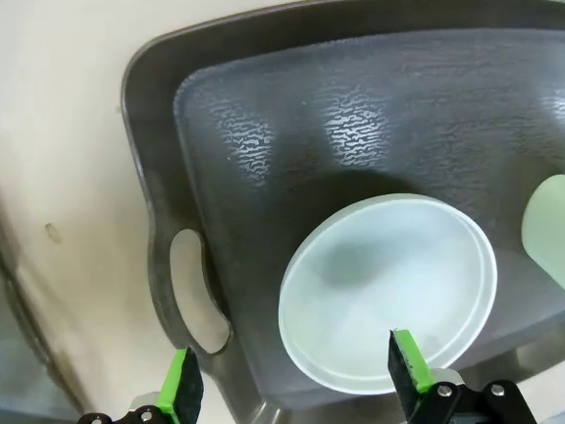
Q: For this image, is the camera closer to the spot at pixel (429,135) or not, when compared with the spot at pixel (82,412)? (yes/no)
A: yes
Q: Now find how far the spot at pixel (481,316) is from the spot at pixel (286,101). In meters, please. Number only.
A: 0.159
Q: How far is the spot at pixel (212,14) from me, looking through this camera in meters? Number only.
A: 0.159
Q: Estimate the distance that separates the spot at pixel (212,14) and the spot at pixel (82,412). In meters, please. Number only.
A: 0.316
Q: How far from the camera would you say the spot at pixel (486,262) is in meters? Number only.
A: 0.170
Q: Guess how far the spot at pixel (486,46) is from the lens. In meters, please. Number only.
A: 0.171
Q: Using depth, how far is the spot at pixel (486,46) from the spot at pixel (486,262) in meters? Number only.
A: 0.125
